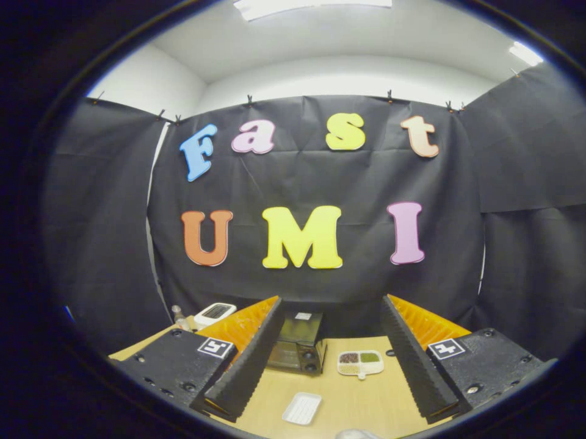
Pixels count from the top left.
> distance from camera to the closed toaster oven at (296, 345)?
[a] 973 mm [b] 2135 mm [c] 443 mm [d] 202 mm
c
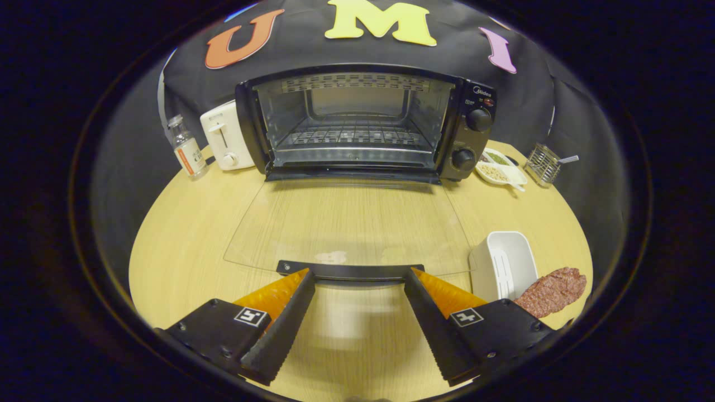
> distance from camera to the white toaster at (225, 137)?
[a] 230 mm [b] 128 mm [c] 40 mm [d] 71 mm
a
